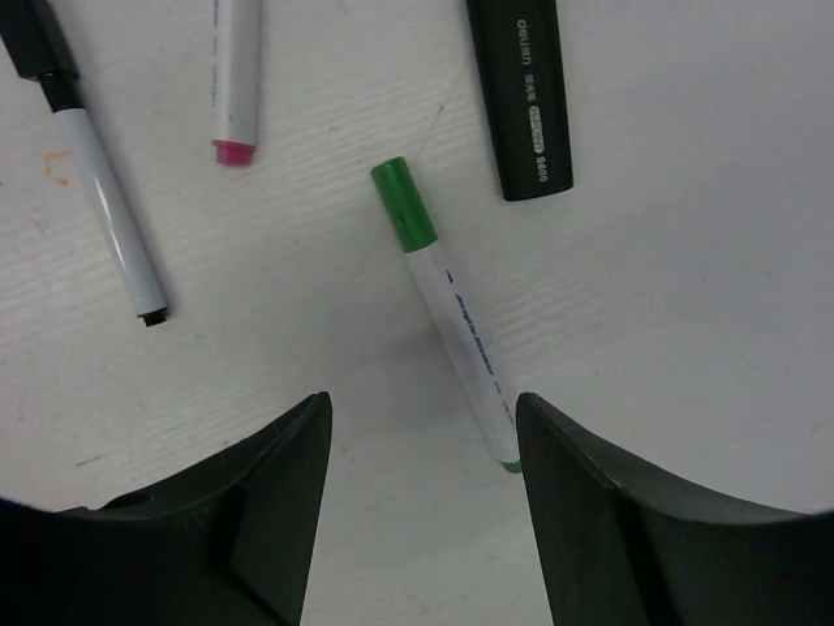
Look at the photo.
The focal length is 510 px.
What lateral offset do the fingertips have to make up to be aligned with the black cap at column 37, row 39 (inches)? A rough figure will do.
left 4 inches
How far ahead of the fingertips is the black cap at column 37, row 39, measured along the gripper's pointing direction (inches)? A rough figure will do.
3 inches
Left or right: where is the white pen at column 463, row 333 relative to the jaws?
right
